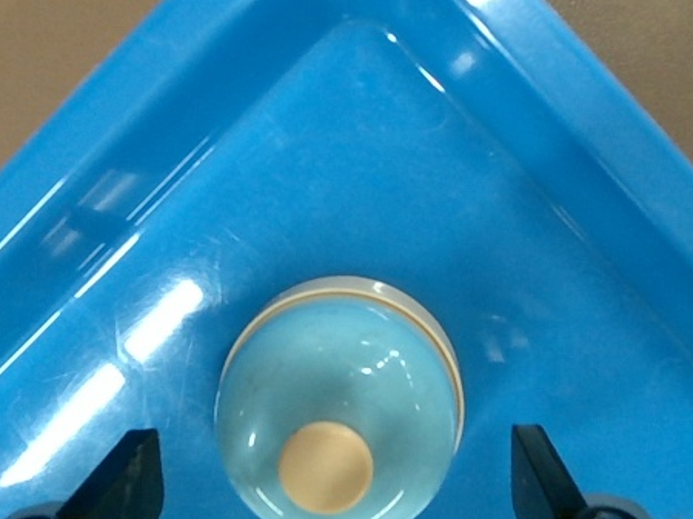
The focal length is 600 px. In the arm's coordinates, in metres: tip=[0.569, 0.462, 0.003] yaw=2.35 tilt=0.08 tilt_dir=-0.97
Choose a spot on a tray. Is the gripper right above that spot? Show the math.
Tray: pixel (356, 99)
Where the gripper would land: (335, 438)
Gap right in the image ≈ 0.007 m
Gap up in the image ≈ 0.091 m
Image right, in the arm's axes = (cos(yaw), sin(yaw)) = (cos(2.35), sin(2.35)) = (-0.703, 0.711)
Image up, in the arm's axes = (-sin(yaw), cos(yaw)) = (-0.711, -0.703)
Move = gap right × image right + gap up × image up = 0.007 × (-0.703, 0.711) + 0.091 × (-0.711, -0.703) = (-0.070, -0.059) m
Goal = tip + move = (0.569, 0.462) + (-0.070, -0.059) = (0.499, 0.403) m
Distance to move = √((-0.070)² + (-0.059)²) = 0.092 m
Lined up (within 0.02 m)? 0.092 ≥ 0.02, so no
